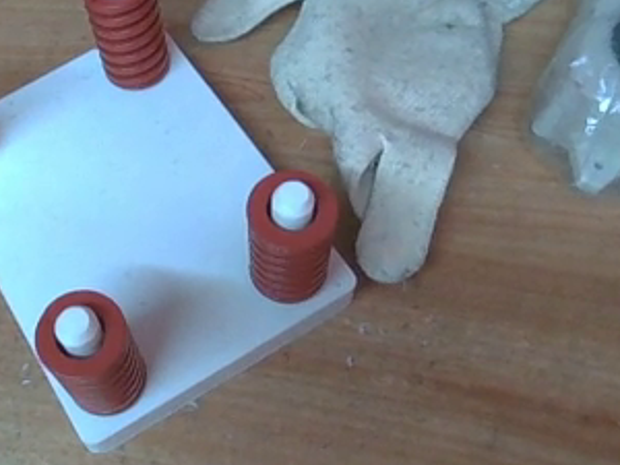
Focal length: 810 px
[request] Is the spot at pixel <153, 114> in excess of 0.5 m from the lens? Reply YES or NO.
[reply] NO
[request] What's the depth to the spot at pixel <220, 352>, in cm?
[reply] I'd say 29.7 cm.
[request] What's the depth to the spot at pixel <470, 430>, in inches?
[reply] Depth: 12.0 in.
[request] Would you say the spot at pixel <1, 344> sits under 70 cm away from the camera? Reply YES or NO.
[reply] YES
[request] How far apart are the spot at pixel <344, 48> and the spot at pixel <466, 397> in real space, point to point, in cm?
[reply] 14.7 cm
